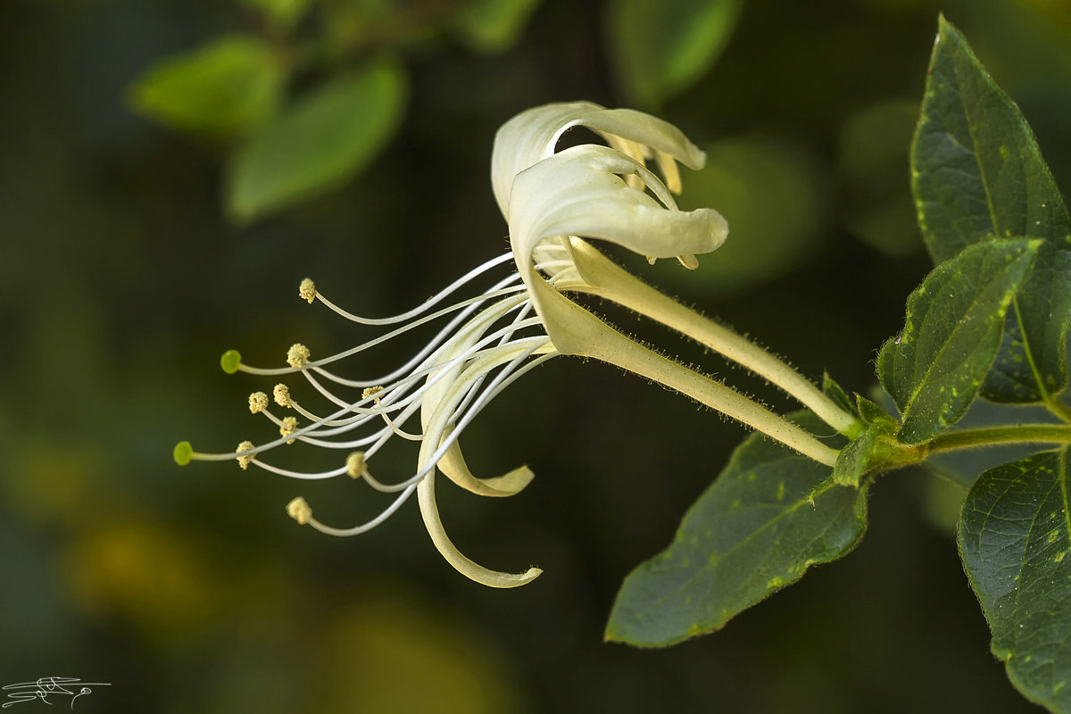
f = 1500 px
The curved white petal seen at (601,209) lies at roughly 9.3 cm from the camera.
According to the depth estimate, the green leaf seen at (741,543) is 11.0 cm from the camera.
